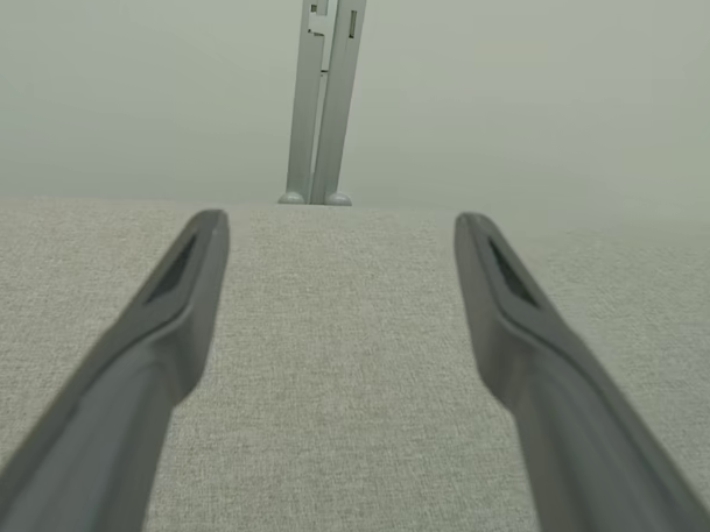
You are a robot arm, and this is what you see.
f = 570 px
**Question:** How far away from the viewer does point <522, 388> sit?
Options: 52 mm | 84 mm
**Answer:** 84 mm

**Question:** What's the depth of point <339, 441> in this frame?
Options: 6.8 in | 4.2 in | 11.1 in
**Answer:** 11.1 in

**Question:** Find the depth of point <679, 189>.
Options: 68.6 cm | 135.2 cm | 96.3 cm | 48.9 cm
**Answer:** 96.3 cm

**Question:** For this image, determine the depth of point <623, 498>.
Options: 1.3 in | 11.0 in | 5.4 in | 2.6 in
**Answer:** 2.6 in

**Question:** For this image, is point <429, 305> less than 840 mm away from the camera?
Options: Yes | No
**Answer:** Yes

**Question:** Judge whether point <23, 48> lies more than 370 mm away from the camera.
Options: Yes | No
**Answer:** Yes

